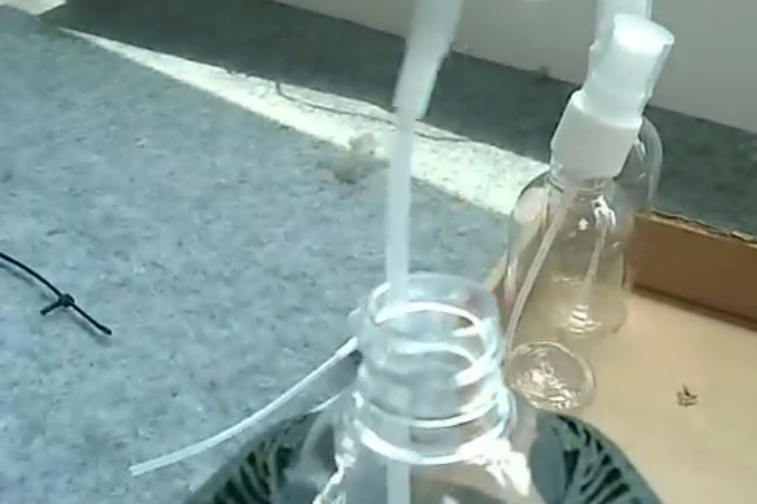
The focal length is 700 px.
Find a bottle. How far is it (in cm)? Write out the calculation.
Location: (431, 408)
Endpoints: (293, 468), (530, 468)
Span in pixels = 530 - 293 = 237 px
True span ≈ 3.6 cm
Depth = focal length · true span / span in pixels = 700 · 3.6 / 237 = 10.6 cm
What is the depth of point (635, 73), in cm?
19.0
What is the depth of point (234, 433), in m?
0.267
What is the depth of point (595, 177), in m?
0.211
